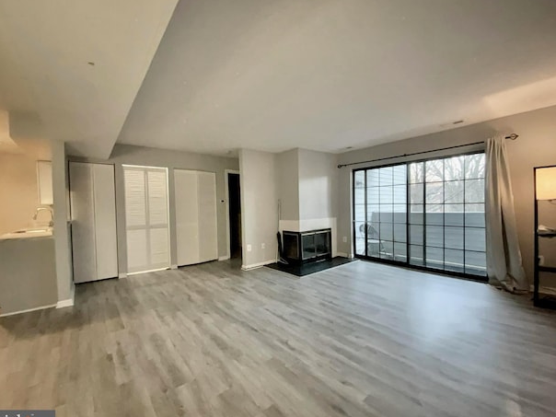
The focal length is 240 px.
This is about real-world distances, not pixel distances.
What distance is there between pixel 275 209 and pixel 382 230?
8.19 ft

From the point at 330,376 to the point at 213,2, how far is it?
264cm

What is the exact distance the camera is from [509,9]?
62.9 inches

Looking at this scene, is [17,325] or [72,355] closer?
[72,355]

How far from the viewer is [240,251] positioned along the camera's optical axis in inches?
269

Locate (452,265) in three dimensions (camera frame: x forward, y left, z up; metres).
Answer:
(4.45, -3.25, -1.07)

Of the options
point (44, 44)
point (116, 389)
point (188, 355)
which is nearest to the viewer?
point (44, 44)

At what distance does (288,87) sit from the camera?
2549 millimetres

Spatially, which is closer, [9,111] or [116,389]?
[116,389]

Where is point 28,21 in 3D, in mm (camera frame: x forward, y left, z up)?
(1205, 1233, 923)

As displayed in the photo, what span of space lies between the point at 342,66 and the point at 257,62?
2.53ft

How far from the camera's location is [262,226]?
5.42m

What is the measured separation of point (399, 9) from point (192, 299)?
3.73 metres

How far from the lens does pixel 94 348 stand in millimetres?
2224

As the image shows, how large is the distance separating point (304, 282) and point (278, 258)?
1.64 metres

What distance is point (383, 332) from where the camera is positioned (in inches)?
94.1

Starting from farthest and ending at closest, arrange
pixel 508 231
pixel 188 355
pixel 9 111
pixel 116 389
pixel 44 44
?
pixel 508 231, pixel 9 111, pixel 188 355, pixel 116 389, pixel 44 44

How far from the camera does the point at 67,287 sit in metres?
3.27

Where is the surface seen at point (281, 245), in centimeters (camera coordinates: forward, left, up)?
(556, -7, -86)

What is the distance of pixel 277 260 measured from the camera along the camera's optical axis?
18.4 feet

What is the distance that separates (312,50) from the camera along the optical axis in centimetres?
193

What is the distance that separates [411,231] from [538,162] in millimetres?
2099

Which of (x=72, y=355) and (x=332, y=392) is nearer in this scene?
(x=332, y=392)
